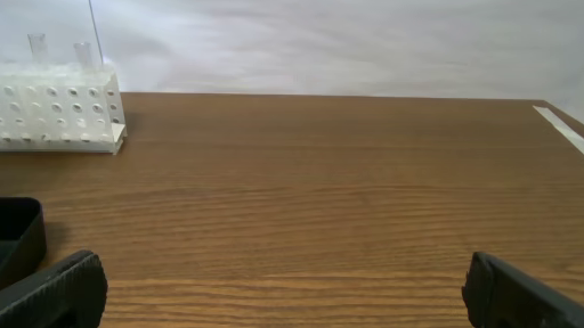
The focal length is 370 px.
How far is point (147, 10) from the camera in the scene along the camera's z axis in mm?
533

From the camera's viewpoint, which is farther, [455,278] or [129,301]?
[455,278]

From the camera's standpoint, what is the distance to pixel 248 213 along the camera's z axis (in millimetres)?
372

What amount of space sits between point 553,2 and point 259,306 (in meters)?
0.650

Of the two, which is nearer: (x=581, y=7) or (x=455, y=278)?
(x=455, y=278)

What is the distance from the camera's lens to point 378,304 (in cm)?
29.3

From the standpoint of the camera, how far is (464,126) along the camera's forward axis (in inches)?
22.77

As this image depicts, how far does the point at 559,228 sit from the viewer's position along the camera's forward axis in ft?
1.279

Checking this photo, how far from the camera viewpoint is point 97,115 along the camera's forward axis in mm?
418

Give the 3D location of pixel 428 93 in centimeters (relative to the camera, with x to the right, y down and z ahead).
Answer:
(24.1, -12.5, 66.1)

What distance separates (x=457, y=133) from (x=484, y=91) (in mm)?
176

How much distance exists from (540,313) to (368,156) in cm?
41.5

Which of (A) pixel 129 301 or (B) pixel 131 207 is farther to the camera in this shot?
(B) pixel 131 207

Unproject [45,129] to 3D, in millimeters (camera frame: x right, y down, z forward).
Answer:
(-285, -40, 421)

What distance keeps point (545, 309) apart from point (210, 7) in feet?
1.841

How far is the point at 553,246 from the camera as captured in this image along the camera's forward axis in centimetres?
36.4

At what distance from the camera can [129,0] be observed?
52.2 centimetres

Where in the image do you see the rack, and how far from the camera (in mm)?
(31,120), 413 mm
